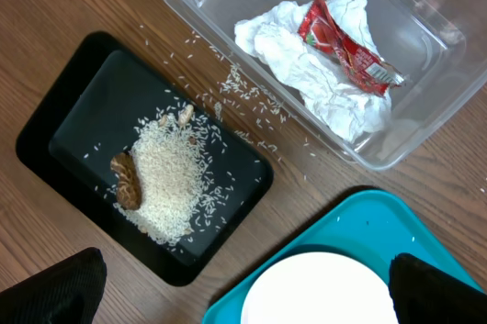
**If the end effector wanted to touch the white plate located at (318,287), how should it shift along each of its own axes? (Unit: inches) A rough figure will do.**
right by 3 in, then down by 9 in, then forward by 7 in

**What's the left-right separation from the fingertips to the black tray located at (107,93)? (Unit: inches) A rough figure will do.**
left by 7 in

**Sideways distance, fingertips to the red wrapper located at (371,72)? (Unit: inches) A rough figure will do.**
right by 5 in

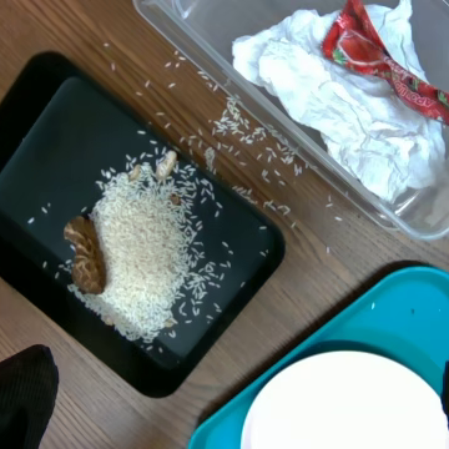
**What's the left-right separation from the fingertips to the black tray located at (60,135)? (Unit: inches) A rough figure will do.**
left by 7 in

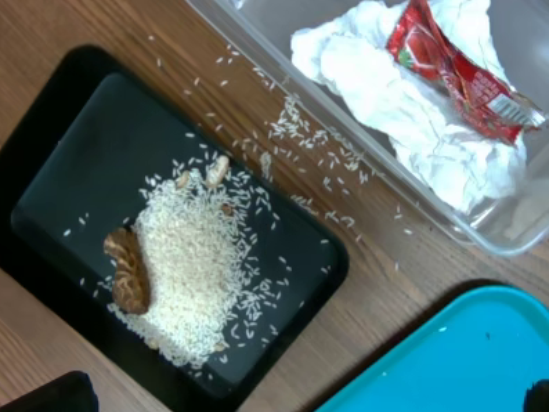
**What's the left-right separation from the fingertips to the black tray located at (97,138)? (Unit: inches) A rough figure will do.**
left by 7 in

